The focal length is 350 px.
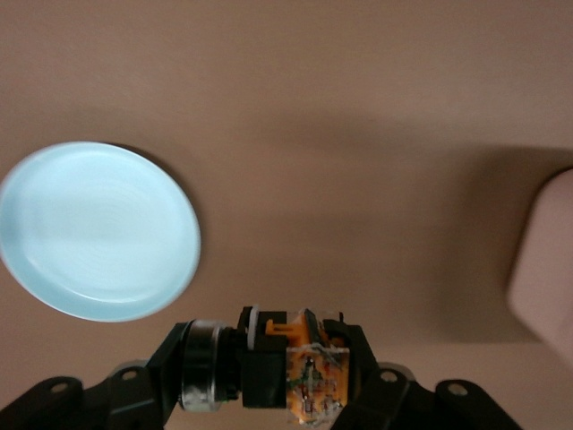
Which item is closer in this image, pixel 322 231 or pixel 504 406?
pixel 322 231

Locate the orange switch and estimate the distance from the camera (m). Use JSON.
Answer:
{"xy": [309, 372], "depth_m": 0.127}

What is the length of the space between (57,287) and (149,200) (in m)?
0.137

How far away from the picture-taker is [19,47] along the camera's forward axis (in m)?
0.295

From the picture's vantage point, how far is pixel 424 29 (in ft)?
1.084

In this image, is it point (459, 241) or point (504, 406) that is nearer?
point (459, 241)

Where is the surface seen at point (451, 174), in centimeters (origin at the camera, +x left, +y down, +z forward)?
(-17.8, -4.9, 38.0)

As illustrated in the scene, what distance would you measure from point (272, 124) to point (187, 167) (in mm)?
94

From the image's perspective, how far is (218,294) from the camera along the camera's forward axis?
15.40 inches

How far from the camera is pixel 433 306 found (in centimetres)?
43.3

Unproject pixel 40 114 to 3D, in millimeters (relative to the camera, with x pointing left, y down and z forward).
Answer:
(226, -95, 313)

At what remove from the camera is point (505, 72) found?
35.2cm

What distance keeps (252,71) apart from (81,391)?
0.290 metres

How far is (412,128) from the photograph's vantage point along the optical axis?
35.9 centimetres

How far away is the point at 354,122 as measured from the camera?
1.148ft

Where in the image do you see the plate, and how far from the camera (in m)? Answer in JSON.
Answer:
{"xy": [94, 228], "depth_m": 0.346}

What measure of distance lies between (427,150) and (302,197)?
14.3 centimetres

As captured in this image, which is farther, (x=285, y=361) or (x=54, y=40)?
(x=54, y=40)

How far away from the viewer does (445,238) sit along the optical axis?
0.404 m
